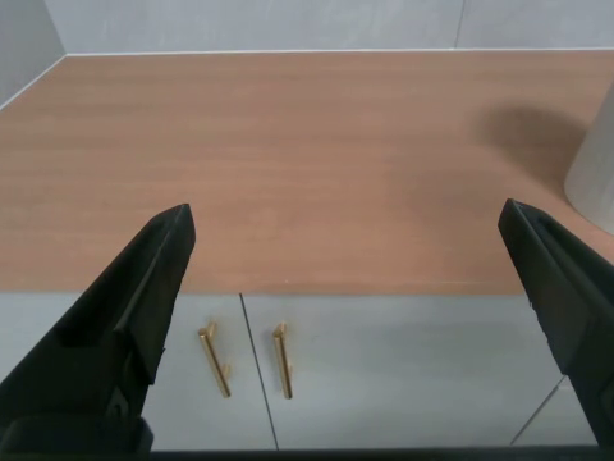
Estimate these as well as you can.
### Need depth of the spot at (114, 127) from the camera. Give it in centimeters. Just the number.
62

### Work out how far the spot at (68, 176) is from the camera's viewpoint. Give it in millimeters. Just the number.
531

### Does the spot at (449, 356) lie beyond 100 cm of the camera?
No

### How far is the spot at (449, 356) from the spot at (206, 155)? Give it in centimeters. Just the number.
40

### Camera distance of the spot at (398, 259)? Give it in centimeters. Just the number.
41

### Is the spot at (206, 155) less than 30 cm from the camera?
No

